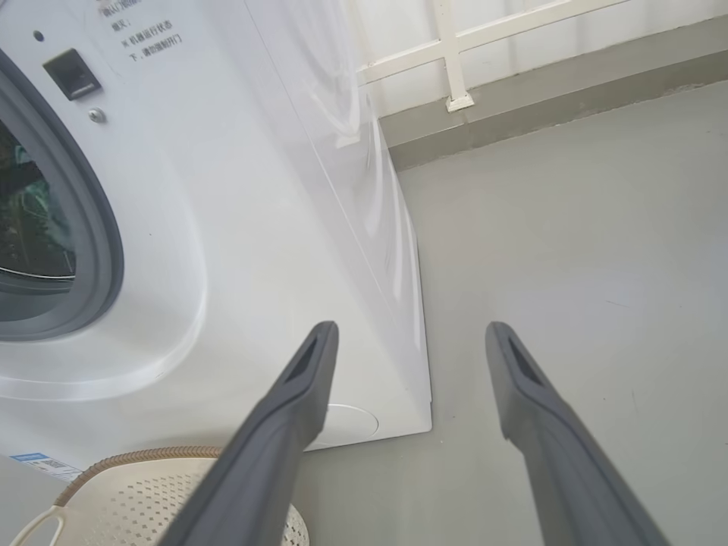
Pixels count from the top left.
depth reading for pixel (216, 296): 28.7 cm
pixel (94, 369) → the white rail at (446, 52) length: 88.2 cm
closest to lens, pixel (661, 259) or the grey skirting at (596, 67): pixel (661, 259)
